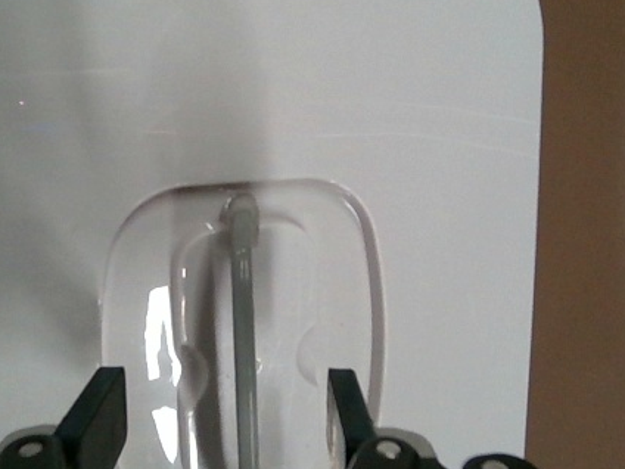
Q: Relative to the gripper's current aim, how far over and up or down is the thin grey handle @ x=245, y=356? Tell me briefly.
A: Go 0.2 inches right and 0.4 inches up.
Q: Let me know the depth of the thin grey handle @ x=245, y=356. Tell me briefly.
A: That's 7.3 inches.
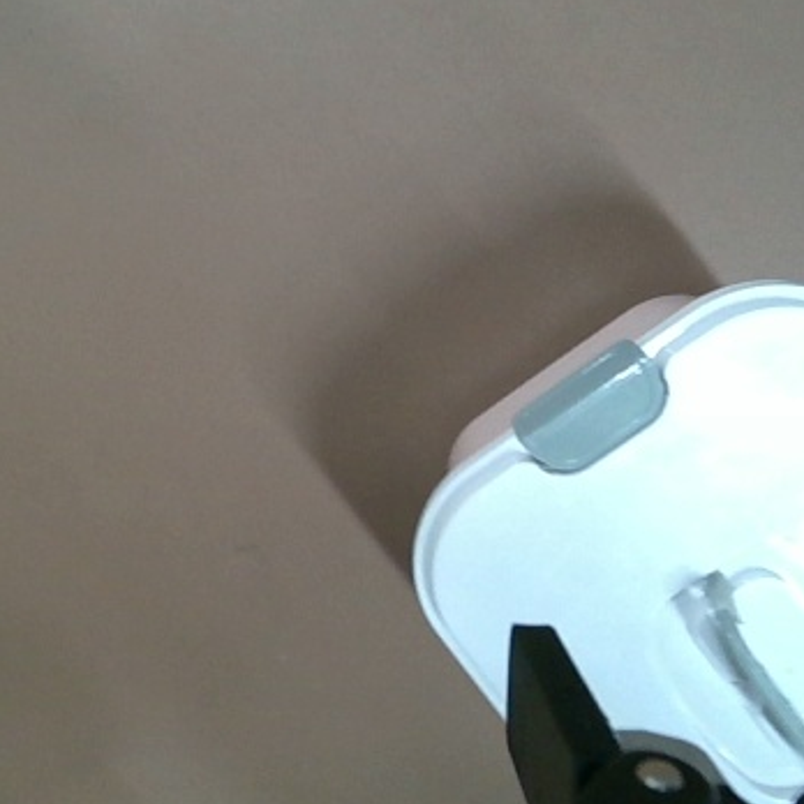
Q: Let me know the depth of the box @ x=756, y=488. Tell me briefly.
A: That's 15.5 inches.
